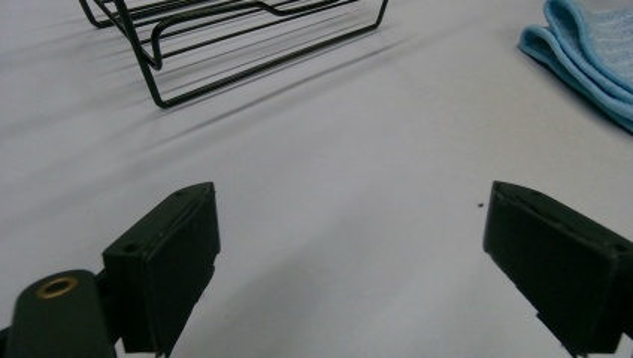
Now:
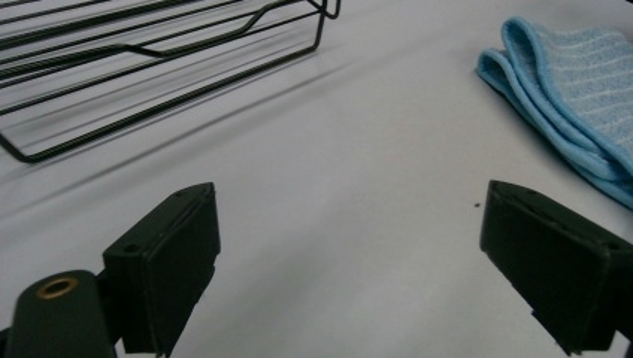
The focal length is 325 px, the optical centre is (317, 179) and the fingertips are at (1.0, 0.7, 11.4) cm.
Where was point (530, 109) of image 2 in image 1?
[575, 73]
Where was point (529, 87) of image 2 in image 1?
[573, 54]
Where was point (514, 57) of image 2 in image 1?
[557, 30]
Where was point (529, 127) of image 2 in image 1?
[572, 91]
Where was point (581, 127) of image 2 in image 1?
[624, 85]
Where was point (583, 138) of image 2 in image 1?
[626, 93]
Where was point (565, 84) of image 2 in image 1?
[604, 52]
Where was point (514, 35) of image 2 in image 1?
[555, 11]
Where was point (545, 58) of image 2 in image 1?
[587, 29]
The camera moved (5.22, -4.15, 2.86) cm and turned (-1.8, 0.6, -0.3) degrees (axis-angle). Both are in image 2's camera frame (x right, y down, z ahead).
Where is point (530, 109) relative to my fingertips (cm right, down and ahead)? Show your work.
Same point in image 1: (575, 73)
Lens distortion: small
Corrected for the turn = (575, 73) rotated by (1.8, -0.6, 0.3) degrees = (573, 64)
Parallax in y = 64 - 109 = -45 px
Pixels from centre = 64 - 179 = -115 px
Depth = (focal length · move down - pixels from centre · move ahead) / parallax = (325 · (-4.15) - (-115) · 2.86) / (-45) = (-1348.75 - (-328.9)) / (-45) = -1019.85 / (-45) = 22.7 cm
Right of the camera ≈ 15.1 cm
Down from the camera ≈ -4.9 cm
From the fingertips = (right, down, depth) - fingertips = (15.1, -4.9, 22.7) - (1.0, 0.7, 11.4) = (14.1, -5.6, 11.3) cm
Between the fingers? no
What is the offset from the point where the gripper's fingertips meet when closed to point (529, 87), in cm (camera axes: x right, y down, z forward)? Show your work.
Same point in image 1: (573, 54)
Lens distortion: small
Corrected for the turn = (573, 54) rotated by (1.8, -0.6, 0.3) degrees = (571, 45)
Parallax in x = 571 - 529 = 42 px
Pixels from centre = 571 - 317 = 254 px
Depth = (focal length · move right - pixels from centre · move ahead) / parallax = (325 · 5.22 - 254 · 2.86) / 42 = (1696.5 - 726.44) / 42 = 970.06 / 42 = 23.1 cm
Right of the camera ≈ 15.2 cm
Down from the camera ≈ -6.6 cm
From the fingertips = (right, down, depth) - fingertips = (15.2, -6.6, 23.1) - (1.0, 0.7, 11.4) = (14.2, -7.3, 11.7) cm
Between the fingers? no
